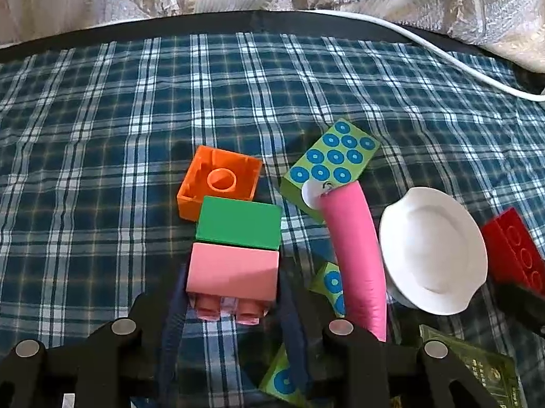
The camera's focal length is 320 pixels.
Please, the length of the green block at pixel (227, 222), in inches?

The true length of the green block at pixel (227, 222), not its pixel size, is 1.2 inches.

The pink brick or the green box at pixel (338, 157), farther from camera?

Of the pink brick and the green box at pixel (338, 157), the camera is farther from the green box.

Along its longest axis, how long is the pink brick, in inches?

The longest measurement of the pink brick is around 1.2 inches.

